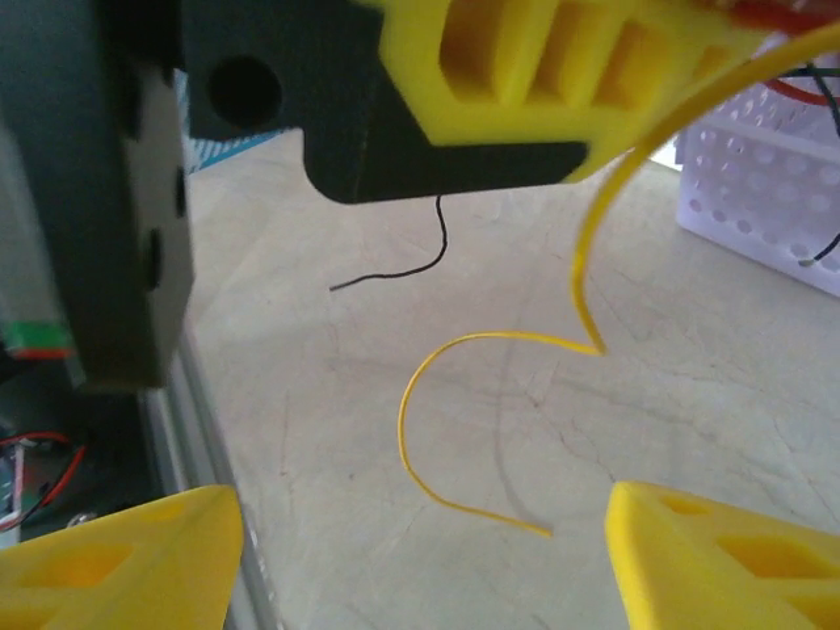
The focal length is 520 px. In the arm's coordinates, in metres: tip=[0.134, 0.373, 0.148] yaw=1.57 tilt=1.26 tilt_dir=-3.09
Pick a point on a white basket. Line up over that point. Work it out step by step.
White basket: at (759, 184)
Where the gripper would land: (422, 511)
Error right in the image ≈ 0.161 m
Error up in the image ≈ 0.189 m
Image right, in the arm's axes = (cos(yaw), sin(yaw)) = (cos(1.57), sin(1.57)) = (0.001, 1.000)
Image up, in the arm's axes = (-sin(yaw), cos(yaw)) = (-1.000, 0.001)
Move = error right × image right + error up × image up = 0.161 × (0.001, 1.000) + 0.189 × (-1.000, 0.001) = (-0.189, 0.161) m
Goal = tip + move = (0.134, 0.373) + (-0.189, 0.161) = (-0.055, 0.534) m
Distance to move = √((-0.189)² + 0.161²) = 0.248 m
Lined up already (within 0.02 m)? 0.248 ≥ 0.02, so no
